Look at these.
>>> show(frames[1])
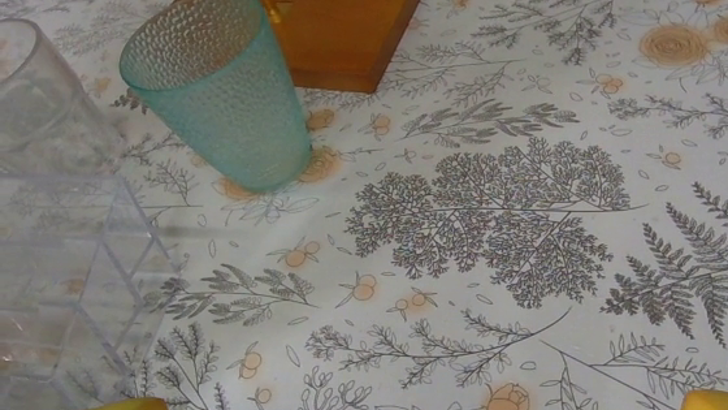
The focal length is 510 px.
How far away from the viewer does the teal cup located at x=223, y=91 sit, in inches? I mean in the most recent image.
Somewhere near 9.4 in.
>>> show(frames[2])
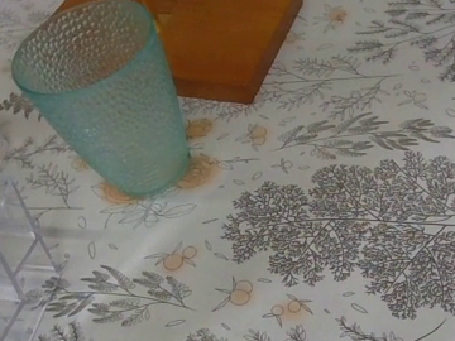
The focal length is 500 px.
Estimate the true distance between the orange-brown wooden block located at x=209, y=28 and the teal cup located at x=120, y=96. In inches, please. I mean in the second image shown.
I'd say 6.5 in.
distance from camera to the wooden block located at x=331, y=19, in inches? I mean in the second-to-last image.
Roughly 14.8 in.
